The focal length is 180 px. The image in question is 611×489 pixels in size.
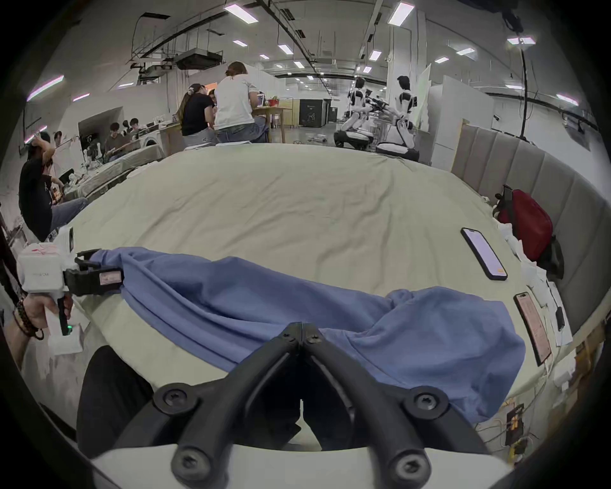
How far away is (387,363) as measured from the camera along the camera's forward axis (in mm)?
135

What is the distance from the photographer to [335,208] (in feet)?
1.221

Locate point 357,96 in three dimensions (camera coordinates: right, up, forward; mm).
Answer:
(959, 2724, 2507)

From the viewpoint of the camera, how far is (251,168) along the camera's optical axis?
1.897 ft

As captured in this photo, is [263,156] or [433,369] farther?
[263,156]

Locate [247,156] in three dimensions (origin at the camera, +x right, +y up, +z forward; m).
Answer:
(-0.265, 0.402, 0.735)

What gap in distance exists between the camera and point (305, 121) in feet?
19.938

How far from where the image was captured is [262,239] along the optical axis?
0.940ft

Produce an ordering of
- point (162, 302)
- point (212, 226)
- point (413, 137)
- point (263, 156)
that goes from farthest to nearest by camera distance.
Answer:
1. point (413, 137)
2. point (263, 156)
3. point (212, 226)
4. point (162, 302)

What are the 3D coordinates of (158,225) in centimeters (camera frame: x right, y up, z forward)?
(-32.3, 4.2, 31.1)

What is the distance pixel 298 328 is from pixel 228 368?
0.103m

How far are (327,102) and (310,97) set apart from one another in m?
0.671

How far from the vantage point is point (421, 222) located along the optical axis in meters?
0.352

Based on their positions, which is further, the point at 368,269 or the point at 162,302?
the point at 368,269

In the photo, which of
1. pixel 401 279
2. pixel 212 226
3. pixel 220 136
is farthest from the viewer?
pixel 220 136

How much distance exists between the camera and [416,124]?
2341 mm

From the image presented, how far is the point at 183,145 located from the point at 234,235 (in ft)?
9.061

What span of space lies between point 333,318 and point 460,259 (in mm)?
288

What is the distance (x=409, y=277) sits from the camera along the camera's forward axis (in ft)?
0.766

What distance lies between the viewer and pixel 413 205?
1.358 ft

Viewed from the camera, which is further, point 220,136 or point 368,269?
point 220,136

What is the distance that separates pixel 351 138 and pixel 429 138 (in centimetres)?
146.8

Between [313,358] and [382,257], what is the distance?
22.6cm
